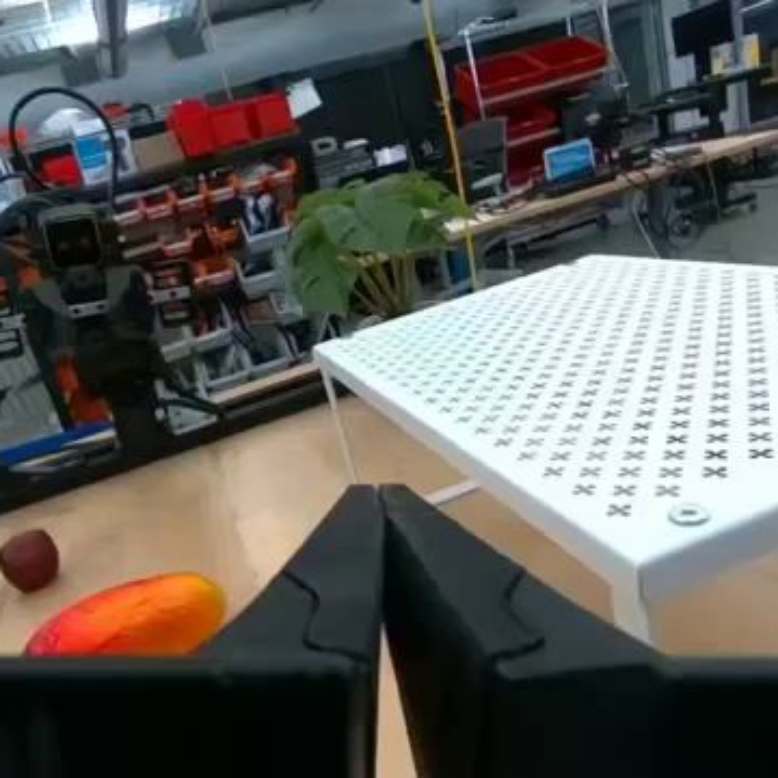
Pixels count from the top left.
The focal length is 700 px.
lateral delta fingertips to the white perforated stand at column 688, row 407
right 12.0 centimeters
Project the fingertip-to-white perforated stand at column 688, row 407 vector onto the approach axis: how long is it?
12.4 centimeters
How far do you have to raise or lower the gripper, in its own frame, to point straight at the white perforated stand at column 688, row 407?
down 3.2 centimeters
